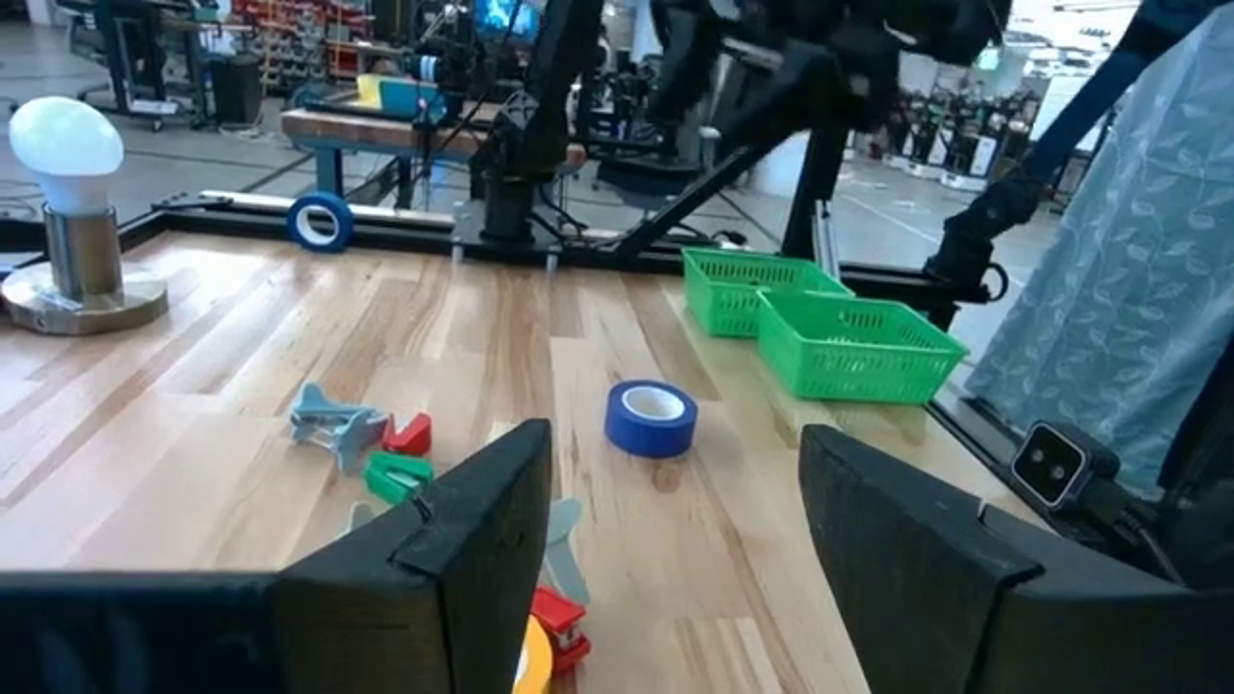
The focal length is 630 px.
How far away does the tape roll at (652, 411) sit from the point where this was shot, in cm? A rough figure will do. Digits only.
44

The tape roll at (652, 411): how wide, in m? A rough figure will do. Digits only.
0.06

